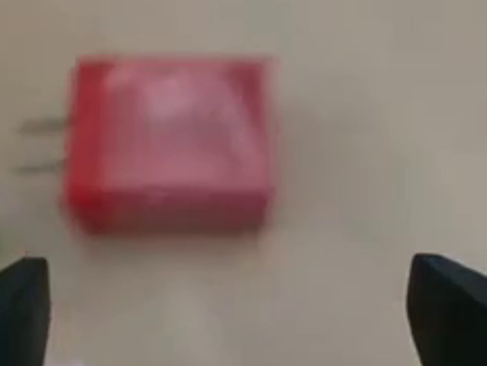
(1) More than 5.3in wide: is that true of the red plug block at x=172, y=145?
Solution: no
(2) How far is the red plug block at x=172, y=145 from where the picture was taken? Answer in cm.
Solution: 18cm
